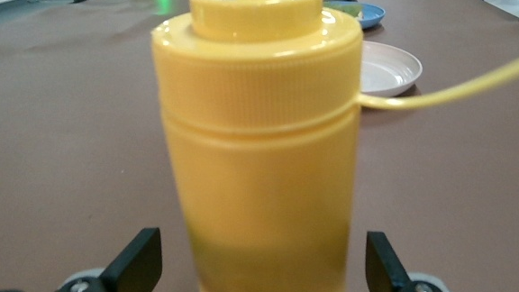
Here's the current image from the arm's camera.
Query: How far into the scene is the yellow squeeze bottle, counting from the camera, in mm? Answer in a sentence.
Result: From where the picture was taken, the yellow squeeze bottle is about 96 mm away.
